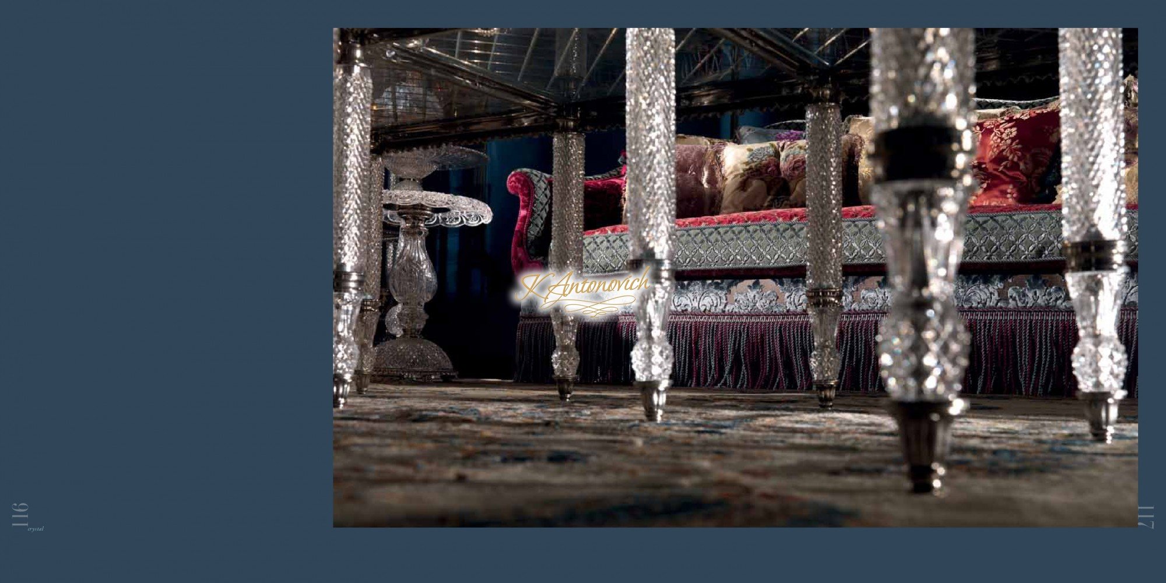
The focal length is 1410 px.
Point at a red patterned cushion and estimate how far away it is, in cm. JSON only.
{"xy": [1014, 155], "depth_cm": 441.2}
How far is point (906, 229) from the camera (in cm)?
233.0
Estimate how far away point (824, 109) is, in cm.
364.1
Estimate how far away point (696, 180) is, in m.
5.115
